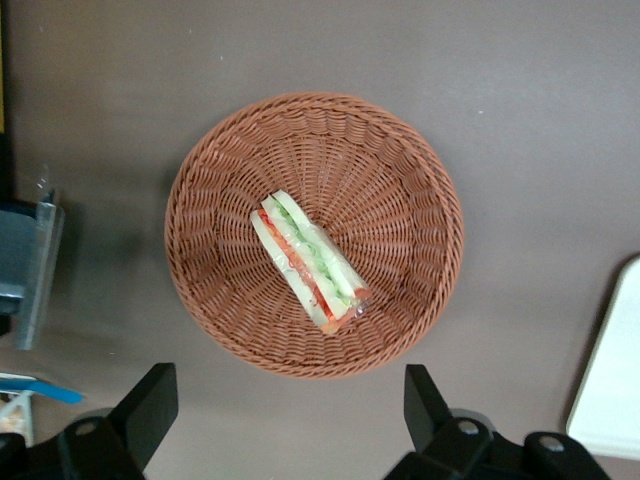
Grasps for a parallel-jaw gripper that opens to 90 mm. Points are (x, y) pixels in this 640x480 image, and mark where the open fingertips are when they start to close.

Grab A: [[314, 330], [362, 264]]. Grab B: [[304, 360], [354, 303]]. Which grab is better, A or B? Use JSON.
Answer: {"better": "A", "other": "finger_hits_object"}

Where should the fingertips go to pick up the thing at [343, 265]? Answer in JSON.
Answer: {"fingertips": [[299, 315], [358, 262]]}

